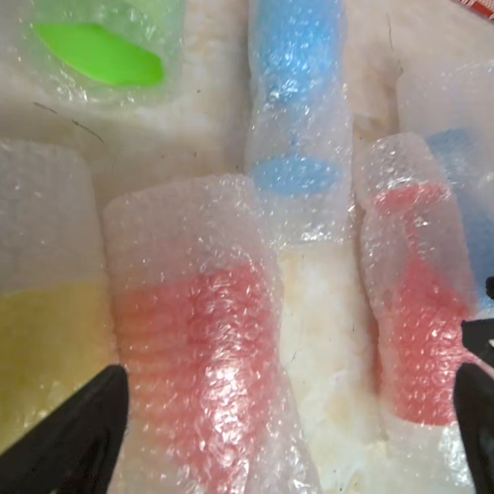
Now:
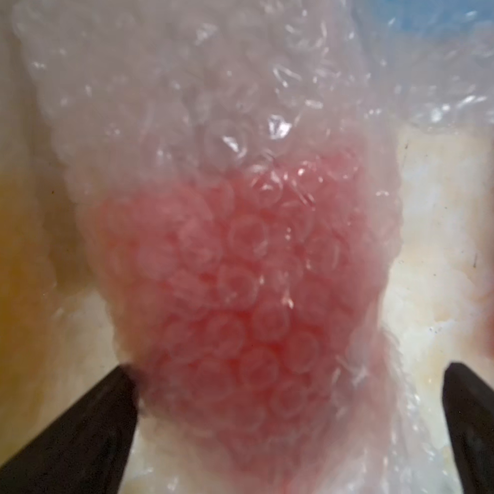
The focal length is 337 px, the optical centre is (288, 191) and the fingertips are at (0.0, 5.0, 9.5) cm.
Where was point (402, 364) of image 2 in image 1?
[318, 406]
